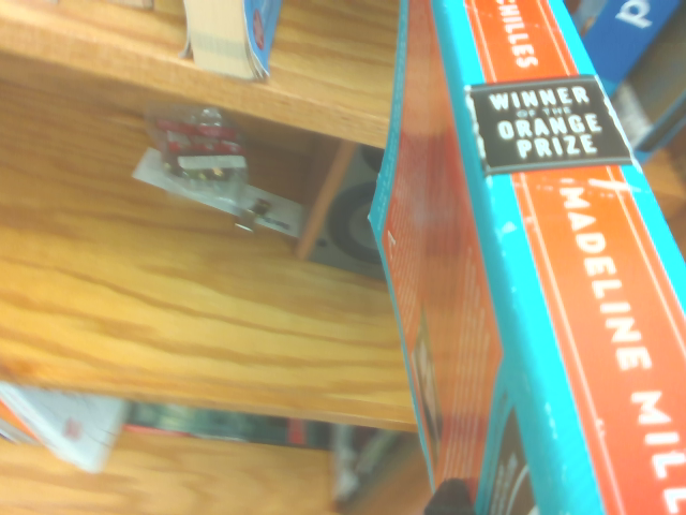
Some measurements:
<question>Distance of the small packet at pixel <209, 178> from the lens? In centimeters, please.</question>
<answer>About 60.5cm.</answer>
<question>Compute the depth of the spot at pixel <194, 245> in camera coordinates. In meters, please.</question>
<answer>About 0.619m.</answer>
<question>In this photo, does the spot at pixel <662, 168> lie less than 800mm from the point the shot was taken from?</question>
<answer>Yes.</answer>
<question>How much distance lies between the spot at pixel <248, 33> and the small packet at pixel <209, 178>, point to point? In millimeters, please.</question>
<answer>About 339mm.</answer>
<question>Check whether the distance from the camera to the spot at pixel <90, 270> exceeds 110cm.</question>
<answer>No.</answer>
